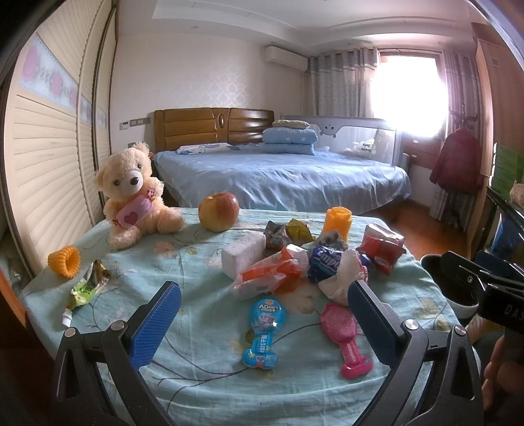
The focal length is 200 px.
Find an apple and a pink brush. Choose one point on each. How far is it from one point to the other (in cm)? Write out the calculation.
Apple: pixel (218, 211), depth ≈ 41.7 cm
Pink brush: pixel (344, 338), depth ≈ 19.1 cm
Difference across the image ≈ 24.4 cm
Depth difference = 41.7 - 19.1 = 22.6 cm
Total distance = √(difference across the image² + depth difference²) = √(24.4² + 22.6²) = 33.3 cm
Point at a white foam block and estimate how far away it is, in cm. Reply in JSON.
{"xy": [242, 254], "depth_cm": 29.8}
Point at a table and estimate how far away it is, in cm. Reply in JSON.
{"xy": [203, 387], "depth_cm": 14.6}
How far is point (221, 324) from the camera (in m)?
0.225
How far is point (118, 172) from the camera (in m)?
0.313
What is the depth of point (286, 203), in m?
0.679
